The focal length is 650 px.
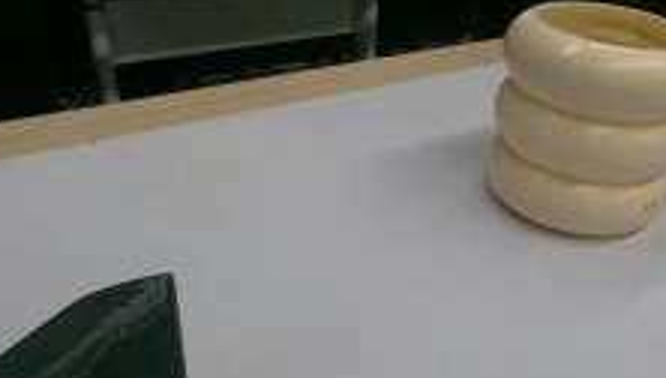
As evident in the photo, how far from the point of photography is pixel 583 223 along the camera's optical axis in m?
0.31

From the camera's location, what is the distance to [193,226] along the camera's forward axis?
13.08 inches

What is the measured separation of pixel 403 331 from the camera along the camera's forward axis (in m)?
0.27

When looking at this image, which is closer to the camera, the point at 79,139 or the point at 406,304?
the point at 406,304

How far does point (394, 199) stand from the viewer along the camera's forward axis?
357 mm

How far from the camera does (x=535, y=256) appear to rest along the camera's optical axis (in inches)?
12.28

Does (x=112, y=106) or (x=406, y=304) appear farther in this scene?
(x=112, y=106)

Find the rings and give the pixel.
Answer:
(595, 130)

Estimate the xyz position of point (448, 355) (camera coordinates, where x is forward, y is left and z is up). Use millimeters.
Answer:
(254, -46, -67)

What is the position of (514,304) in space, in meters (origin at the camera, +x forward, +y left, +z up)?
(0.281, -0.081, -0.052)

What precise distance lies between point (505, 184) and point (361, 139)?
11.1 cm

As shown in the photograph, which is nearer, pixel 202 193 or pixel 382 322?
pixel 382 322

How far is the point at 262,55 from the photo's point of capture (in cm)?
188.5

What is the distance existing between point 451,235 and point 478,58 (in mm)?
323

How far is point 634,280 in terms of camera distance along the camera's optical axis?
0.972ft

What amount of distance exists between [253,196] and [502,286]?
14.1cm

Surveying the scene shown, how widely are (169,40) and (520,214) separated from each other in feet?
4.96

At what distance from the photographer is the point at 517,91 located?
32.0cm
